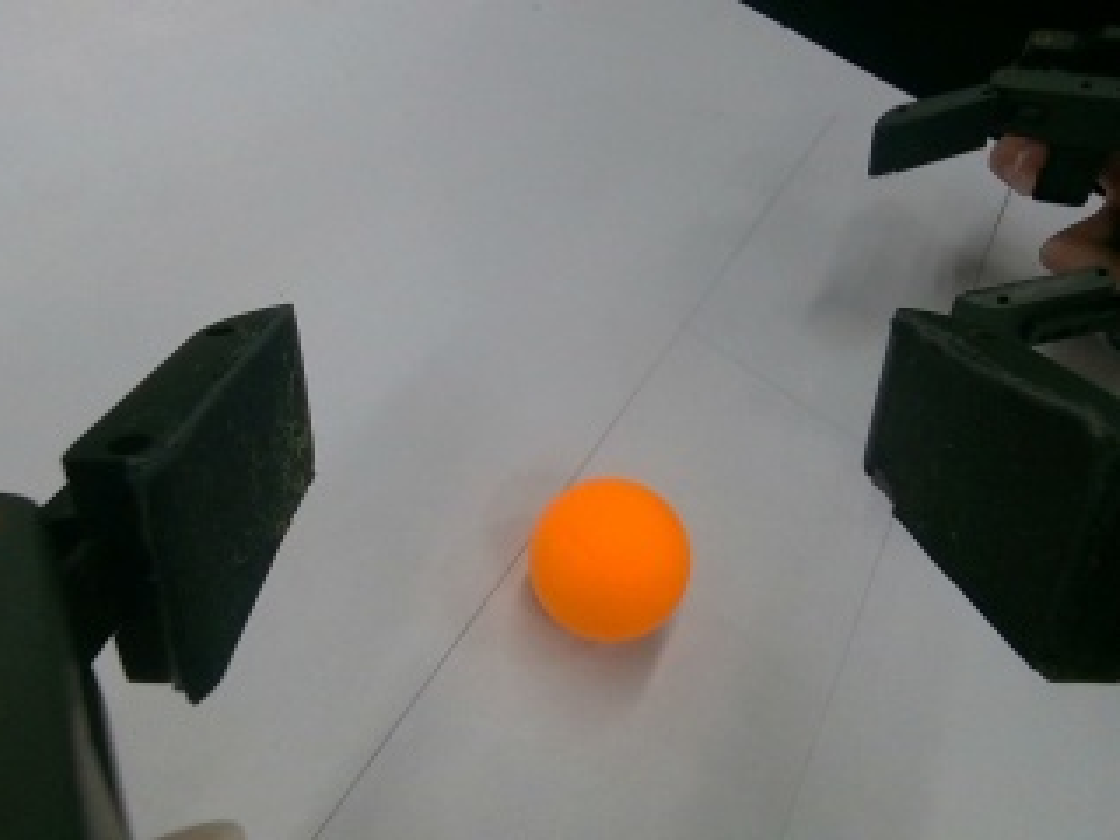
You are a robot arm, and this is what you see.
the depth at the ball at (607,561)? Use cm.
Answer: About 17.3 cm.
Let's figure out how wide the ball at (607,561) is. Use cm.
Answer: About 3.9 cm.
